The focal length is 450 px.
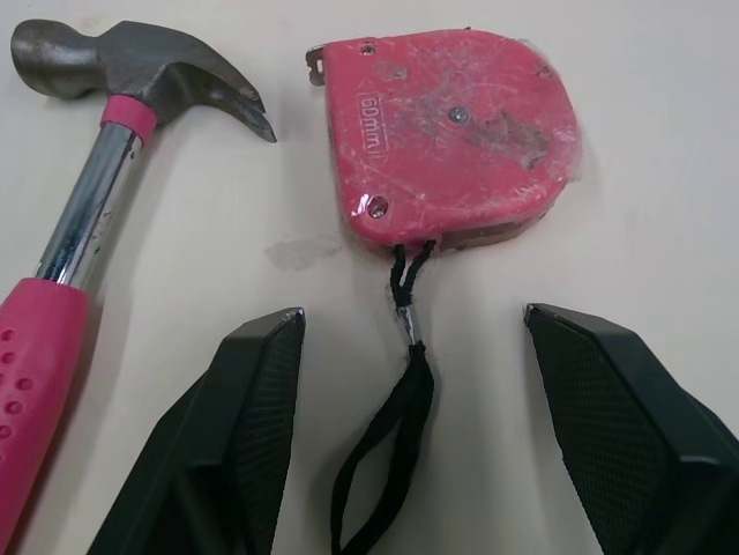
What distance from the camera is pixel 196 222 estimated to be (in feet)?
0.402

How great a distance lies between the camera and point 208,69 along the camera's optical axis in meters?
0.121

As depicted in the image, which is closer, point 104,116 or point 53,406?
point 53,406

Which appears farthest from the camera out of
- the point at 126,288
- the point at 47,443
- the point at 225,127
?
the point at 225,127

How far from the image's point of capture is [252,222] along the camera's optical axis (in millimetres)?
122

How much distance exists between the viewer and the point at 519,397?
0.101 meters

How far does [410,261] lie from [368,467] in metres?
0.046

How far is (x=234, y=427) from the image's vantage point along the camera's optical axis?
0.206 ft

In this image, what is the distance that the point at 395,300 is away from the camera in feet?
0.337

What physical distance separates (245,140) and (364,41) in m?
0.044

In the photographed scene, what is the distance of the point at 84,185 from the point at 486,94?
0.340 ft

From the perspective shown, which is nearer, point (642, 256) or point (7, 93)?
point (642, 256)

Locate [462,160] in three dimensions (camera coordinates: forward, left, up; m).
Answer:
(0.104, -0.021, 0.027)

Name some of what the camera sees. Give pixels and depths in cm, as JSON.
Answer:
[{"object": "tape measure", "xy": [450, 128], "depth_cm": 10.7}]

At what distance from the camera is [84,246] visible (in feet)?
0.359

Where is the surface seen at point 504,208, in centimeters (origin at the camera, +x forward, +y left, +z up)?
(9.9, -2.9, 1.5)

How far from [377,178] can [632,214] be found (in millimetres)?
71

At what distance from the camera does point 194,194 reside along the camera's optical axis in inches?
4.98
